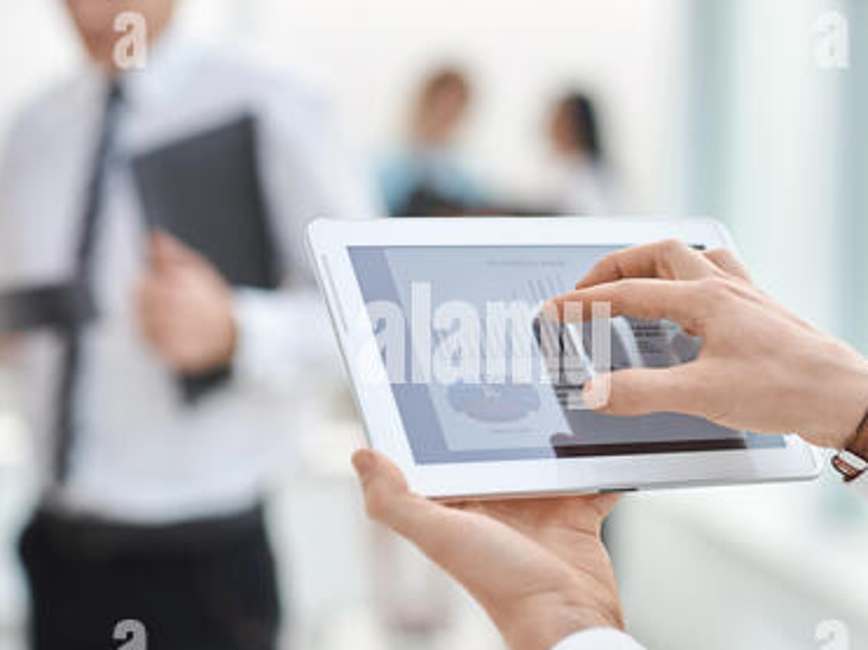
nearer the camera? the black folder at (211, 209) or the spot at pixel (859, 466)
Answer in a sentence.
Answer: Out of the black folder at (211, 209) and the spot at pixel (859, 466), closest to the camera is the spot at pixel (859, 466).
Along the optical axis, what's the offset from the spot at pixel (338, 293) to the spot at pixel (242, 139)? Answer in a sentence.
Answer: In this image, the spot at pixel (242, 139) is behind the spot at pixel (338, 293) by roughly 0.88 meters.
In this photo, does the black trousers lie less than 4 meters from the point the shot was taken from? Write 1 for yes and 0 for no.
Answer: 1
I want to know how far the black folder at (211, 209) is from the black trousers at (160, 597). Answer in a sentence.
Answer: Going straight from the black folder at (211, 209) to the black trousers at (160, 597) covers 0.53 meters.
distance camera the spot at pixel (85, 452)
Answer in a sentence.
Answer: The z-distance from the camera to the spot at pixel (85, 452) is 2.56 meters.
